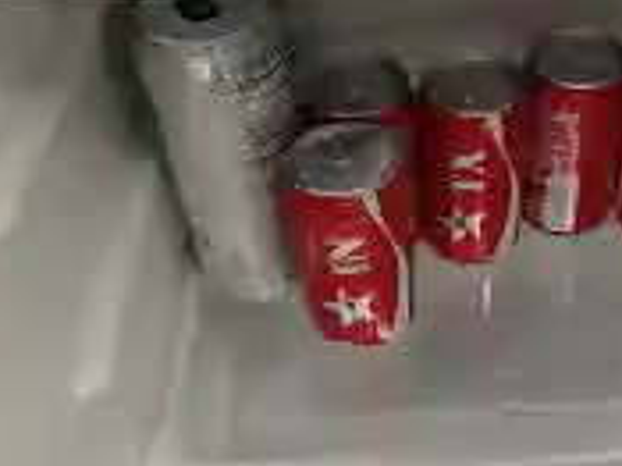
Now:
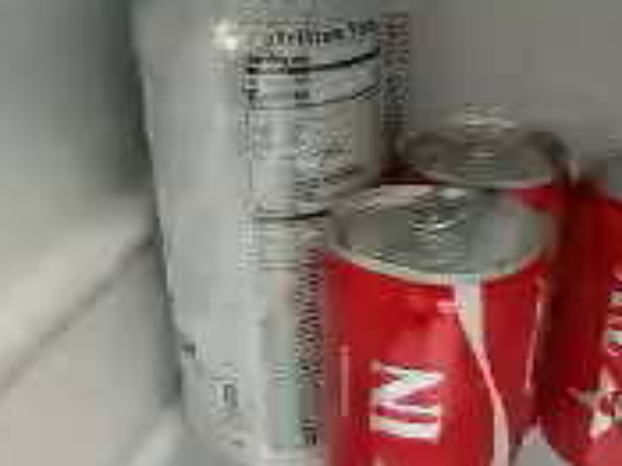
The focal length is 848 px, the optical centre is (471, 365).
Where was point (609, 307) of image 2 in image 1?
[450, 169]
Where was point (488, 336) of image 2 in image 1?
[384, 213]
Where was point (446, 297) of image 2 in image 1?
[357, 200]
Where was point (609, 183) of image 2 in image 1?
[436, 97]
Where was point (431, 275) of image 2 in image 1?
[347, 191]
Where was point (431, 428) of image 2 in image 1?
[364, 266]
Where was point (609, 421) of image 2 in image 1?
[463, 231]
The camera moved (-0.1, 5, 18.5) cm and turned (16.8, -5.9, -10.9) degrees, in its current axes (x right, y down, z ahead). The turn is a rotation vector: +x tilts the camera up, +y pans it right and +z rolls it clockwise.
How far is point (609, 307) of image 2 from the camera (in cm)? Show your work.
In image 1: (450, 169)
Lens distortion: small
Corrected for the turn = (450, 169) rotated by (-16.8, 5.9, 10.9) degrees = (550, 427)
Disparity in y = 427 - 307 = 120 px
Pixels from centre = 427 - 365 = 62 px
Depth = (focal length * move down - pixels from centre * move ahead) / disparity = (848 * 5 - 62 * 18.5) / 120 = (4240 - 1147) / 120 = 3093 / 120 = 25.8 cm
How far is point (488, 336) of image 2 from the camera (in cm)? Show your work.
In image 1: (384, 213)
Lens distortion: small
Corrected for the turn = (384, 213) rotated by (-16.8, 5.9, 10.9) degrees = (478, 457)
Disparity in y = 457 - 336 = 121 px
Pixels from centre = 457 - 365 = 92 px
Depth = (focal length * move down - pixels from centre * move ahead) / disparity = (848 * 5 - 92 * 18.5) / 121 = (4240 - 1702) / 121 = 2538 / 121 = 21.0 cm
